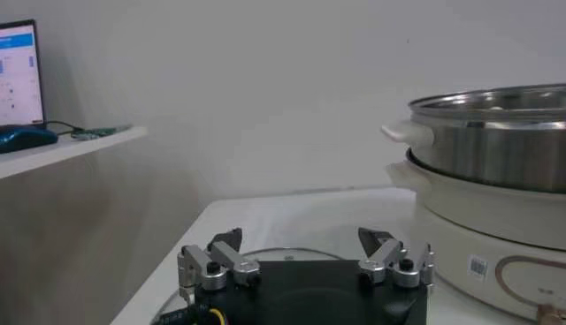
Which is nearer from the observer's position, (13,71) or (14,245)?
(13,71)

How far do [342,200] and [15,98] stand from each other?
769 millimetres

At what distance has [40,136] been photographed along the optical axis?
0.451 meters

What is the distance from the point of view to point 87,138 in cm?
47.4

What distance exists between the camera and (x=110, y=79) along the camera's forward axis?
695 mm

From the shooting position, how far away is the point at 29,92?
643 millimetres

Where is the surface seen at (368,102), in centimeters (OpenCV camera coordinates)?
(18.5, -14.2, 65.2)

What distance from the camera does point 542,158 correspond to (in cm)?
24.7

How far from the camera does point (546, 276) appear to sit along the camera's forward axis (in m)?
0.271

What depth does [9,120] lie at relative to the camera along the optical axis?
64.9 cm

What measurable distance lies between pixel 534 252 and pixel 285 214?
1.363ft

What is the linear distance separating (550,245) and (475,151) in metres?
0.106

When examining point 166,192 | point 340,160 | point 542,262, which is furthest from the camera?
point 166,192

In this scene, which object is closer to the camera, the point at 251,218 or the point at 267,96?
the point at 251,218

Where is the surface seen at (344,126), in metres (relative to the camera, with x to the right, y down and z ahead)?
(0.135, -0.089, 0.672)

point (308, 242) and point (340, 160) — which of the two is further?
point (340, 160)

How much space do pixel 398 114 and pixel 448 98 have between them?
190 millimetres

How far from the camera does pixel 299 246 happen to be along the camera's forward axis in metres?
0.486

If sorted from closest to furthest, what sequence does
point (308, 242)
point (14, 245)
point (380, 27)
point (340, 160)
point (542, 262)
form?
point (542, 262) → point (308, 242) → point (380, 27) → point (340, 160) → point (14, 245)

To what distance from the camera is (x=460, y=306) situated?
12.92 inches

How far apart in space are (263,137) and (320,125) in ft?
0.448

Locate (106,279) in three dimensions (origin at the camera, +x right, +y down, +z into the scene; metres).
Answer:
(-0.527, 0.336, 0.846)

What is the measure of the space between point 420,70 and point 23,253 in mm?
1184
